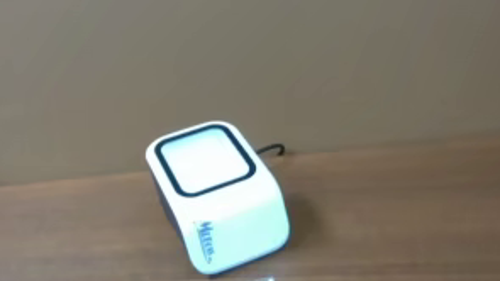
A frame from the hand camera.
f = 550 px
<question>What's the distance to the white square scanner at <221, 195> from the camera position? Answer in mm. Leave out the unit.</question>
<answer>443</answer>
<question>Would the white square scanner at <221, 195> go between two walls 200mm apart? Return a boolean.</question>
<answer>true</answer>
